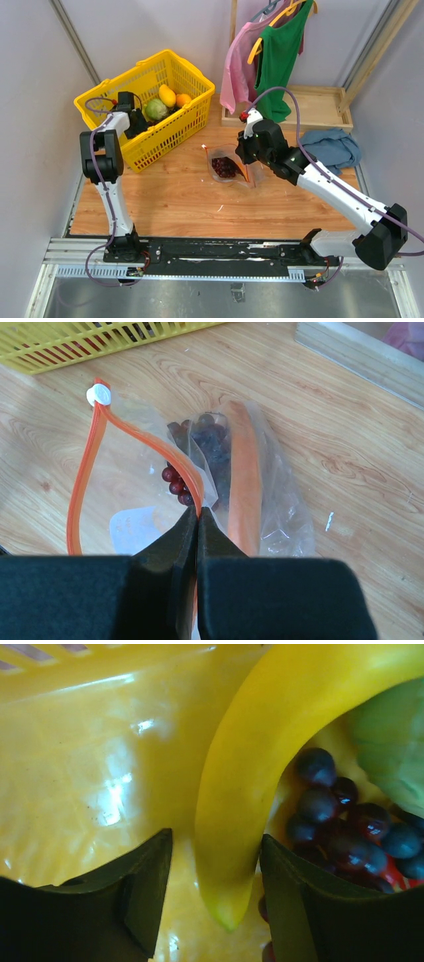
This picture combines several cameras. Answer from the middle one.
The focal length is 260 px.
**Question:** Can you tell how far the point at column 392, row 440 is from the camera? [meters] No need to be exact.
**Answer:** 0.33 meters or so.

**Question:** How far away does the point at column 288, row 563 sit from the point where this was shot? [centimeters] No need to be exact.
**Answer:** The camera is 3 centimeters from the point at column 288, row 563.

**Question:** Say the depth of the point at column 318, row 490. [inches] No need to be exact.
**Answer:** It's about 13 inches away.

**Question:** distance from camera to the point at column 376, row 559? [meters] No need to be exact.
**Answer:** Around 0.32 meters.

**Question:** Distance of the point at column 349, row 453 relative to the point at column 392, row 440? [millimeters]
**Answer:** My estimate is 56 millimeters.

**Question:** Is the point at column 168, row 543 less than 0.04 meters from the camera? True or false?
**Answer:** false

